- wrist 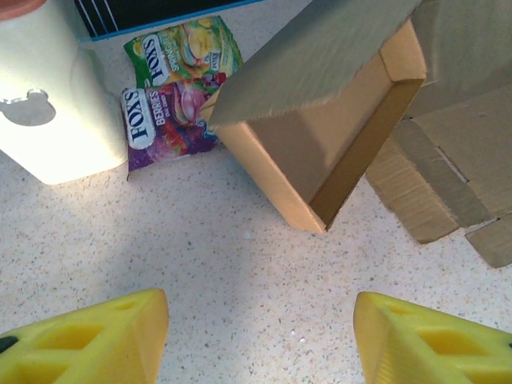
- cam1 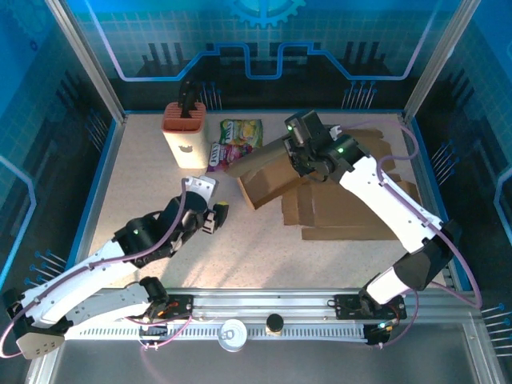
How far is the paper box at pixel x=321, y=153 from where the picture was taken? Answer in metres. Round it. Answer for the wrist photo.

It's 0.37 metres away.

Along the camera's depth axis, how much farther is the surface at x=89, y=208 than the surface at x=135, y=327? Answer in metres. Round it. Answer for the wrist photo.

0.30 metres behind.

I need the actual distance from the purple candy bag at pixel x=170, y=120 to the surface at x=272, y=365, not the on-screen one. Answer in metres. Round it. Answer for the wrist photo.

It comes to 0.29 metres.

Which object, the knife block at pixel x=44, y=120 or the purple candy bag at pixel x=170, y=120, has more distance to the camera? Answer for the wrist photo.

Probably the purple candy bag.

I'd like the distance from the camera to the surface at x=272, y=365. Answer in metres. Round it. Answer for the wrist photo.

Approximately 0.29 metres.

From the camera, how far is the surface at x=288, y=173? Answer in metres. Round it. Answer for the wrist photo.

Depth: 0.34 metres.

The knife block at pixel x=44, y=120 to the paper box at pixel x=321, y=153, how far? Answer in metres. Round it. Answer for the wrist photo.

Roughly 0.29 metres.

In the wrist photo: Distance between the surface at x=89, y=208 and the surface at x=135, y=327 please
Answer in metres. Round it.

It's about 0.34 metres.

